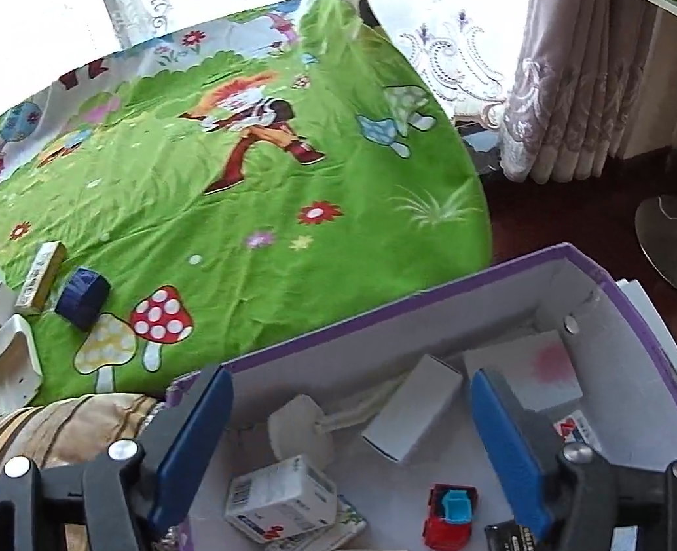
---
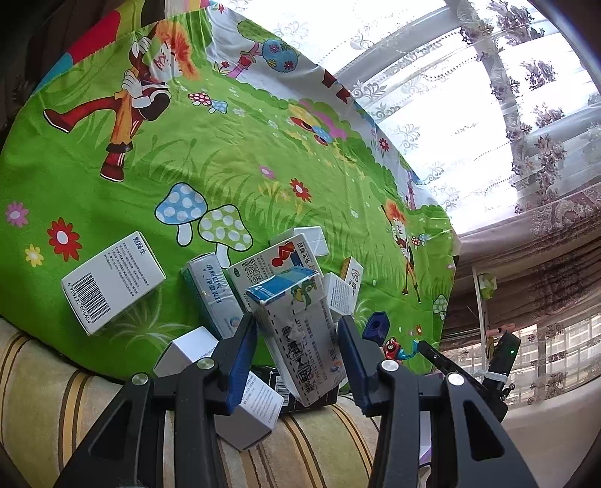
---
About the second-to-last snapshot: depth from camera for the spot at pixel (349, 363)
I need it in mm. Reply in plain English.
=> Roughly 285 mm from the viewpoint.
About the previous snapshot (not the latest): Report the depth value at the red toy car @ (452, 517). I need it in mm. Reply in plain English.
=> Close to 228 mm.
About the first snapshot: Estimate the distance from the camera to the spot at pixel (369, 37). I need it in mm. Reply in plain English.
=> It's 353 mm away.
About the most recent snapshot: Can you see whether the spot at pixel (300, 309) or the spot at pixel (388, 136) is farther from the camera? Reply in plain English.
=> The spot at pixel (388, 136) is further.
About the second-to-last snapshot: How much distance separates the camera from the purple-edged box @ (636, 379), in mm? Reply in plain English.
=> Roughly 219 mm.
